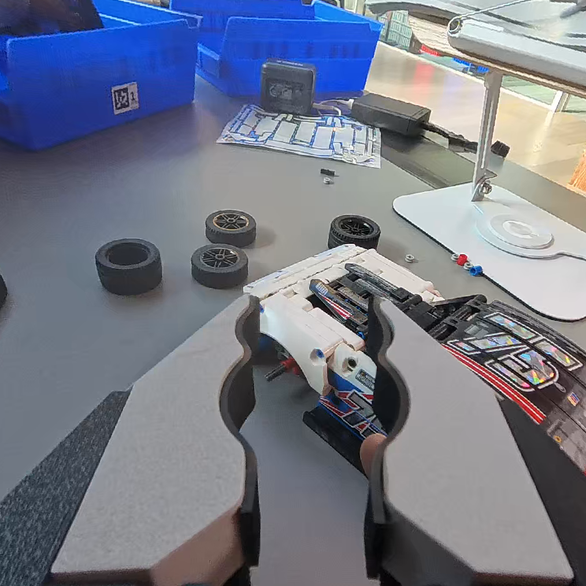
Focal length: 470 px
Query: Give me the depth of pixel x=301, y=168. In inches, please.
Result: 22.0 inches
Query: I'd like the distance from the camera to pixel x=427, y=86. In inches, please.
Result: 157.7 inches
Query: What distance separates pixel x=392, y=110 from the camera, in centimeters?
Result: 68.4 centimeters
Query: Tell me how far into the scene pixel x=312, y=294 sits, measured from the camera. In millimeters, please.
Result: 281 millimeters
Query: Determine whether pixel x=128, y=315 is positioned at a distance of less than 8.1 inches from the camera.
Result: No
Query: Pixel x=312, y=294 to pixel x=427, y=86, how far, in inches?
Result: 166.8 inches
